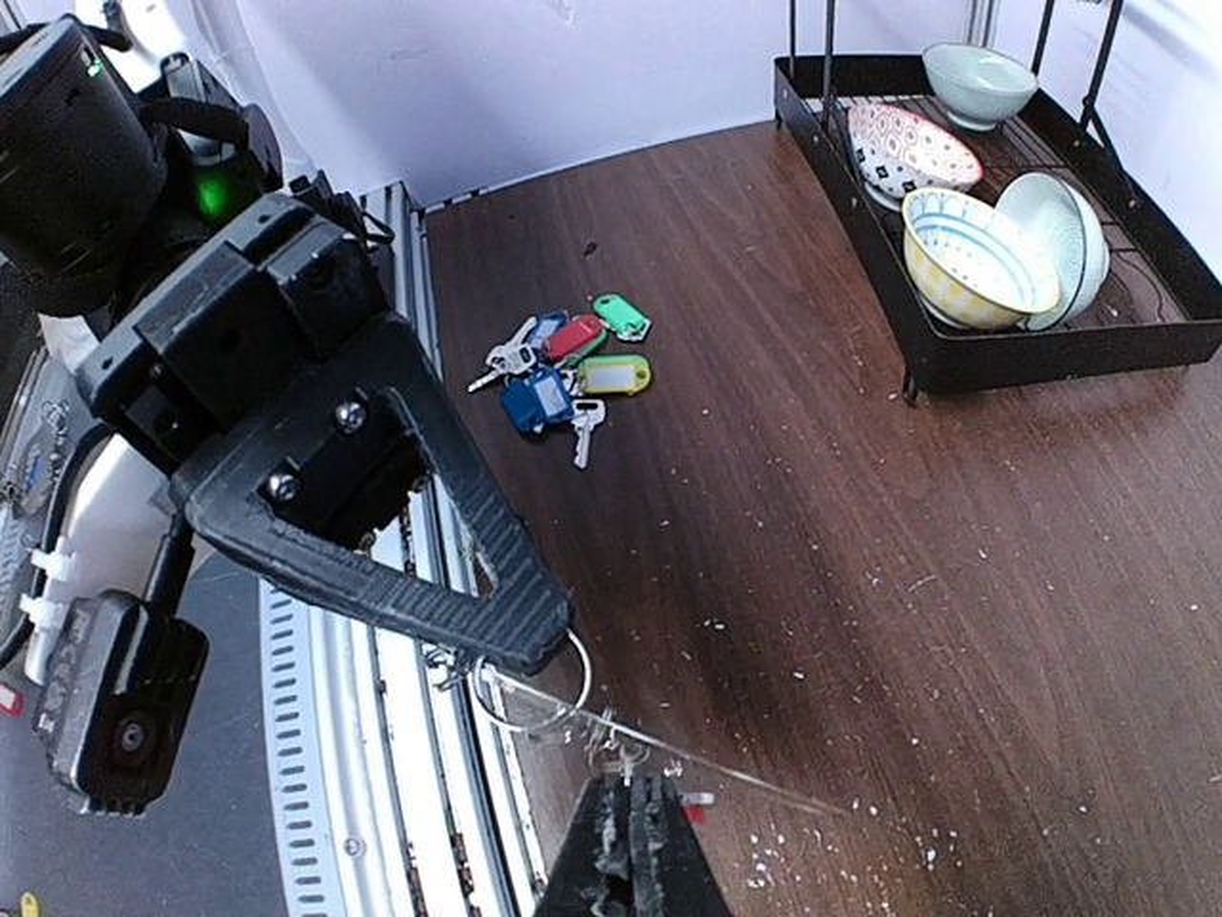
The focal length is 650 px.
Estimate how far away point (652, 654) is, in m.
0.335
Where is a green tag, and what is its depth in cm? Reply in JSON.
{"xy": [631, 325], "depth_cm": 46.0}
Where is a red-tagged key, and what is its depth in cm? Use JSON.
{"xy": [583, 335], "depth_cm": 45.5}
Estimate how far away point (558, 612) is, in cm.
11.9
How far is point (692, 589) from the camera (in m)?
0.352
